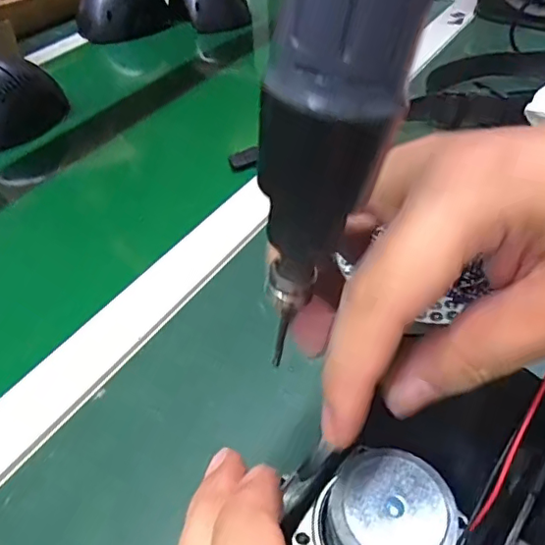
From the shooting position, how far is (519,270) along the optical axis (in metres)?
0.162

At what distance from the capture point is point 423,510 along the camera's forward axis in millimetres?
192

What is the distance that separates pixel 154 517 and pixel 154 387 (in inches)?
2.59

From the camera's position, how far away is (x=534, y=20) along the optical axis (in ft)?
1.974

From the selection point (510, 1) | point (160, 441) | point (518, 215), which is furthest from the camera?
point (510, 1)

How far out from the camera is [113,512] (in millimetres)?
257

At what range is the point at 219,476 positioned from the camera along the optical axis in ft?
0.551

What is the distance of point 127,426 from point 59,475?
1.48 inches

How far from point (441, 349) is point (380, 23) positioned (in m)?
0.100

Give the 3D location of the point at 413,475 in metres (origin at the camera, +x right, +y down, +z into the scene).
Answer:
(0.050, 0.072, 0.199)

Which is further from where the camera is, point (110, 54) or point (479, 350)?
point (110, 54)

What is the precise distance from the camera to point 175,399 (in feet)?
0.956

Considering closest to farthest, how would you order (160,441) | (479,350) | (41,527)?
(479,350) → (41,527) → (160,441)

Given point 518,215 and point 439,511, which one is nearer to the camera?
point 518,215

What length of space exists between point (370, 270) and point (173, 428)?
0.173 metres

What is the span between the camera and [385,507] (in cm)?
19.2

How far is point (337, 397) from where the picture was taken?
0.510 feet

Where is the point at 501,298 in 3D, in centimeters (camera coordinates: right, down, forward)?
(6.8, 0.8, 16.4)

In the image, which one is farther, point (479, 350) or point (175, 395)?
point (175, 395)

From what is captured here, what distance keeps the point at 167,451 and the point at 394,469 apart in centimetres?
12.4

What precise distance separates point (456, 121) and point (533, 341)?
0.348 metres

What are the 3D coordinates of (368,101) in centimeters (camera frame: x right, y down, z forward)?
(2.0, -3.5, 11.2)

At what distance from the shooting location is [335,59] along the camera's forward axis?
0.108 metres
